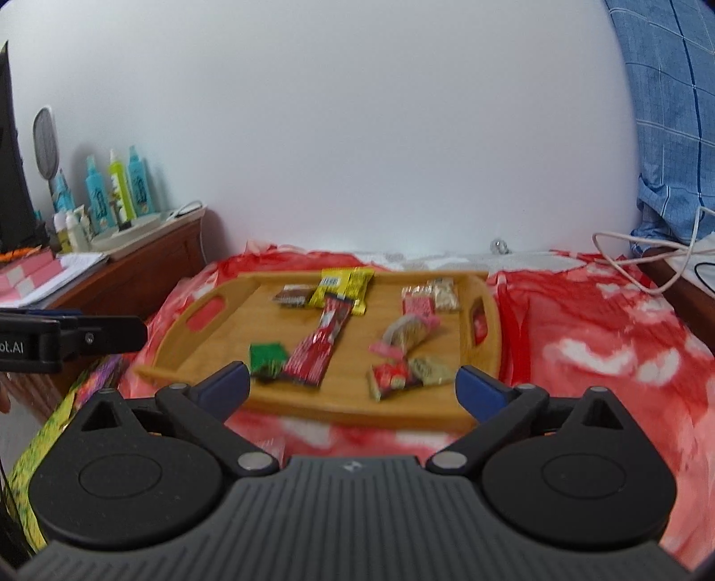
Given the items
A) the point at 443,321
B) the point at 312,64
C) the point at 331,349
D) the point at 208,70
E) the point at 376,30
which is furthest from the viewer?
the point at 208,70

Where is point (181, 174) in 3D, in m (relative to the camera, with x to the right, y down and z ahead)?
(-0.436, -0.281, 0.728)

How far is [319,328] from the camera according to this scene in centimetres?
34.2

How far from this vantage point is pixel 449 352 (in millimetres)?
309

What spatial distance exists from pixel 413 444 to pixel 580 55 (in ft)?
2.24

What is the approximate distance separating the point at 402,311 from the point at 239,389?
28.8cm

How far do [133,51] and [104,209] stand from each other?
0.47 m

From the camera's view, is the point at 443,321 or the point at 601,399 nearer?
the point at 601,399

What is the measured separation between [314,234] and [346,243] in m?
0.07

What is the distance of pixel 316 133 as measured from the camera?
611mm

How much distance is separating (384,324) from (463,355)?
0.340ft

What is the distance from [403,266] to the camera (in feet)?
1.78

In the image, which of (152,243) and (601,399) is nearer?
(601,399)

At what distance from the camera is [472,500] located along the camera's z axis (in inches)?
1.77

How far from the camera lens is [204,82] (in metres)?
0.60

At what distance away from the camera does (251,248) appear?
2.337 feet

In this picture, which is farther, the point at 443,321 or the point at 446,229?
the point at 446,229

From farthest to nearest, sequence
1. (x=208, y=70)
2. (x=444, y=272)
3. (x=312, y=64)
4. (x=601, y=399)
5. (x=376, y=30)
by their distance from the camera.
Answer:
(x=208, y=70), (x=312, y=64), (x=376, y=30), (x=444, y=272), (x=601, y=399)

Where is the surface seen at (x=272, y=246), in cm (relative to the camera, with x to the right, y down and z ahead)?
(-18.7, -9.0, 74.3)

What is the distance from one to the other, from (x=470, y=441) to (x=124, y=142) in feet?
3.45

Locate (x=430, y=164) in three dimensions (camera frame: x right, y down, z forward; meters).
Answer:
(0.142, -0.227, 0.584)

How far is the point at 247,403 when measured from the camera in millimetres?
269

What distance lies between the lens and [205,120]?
0.65 m
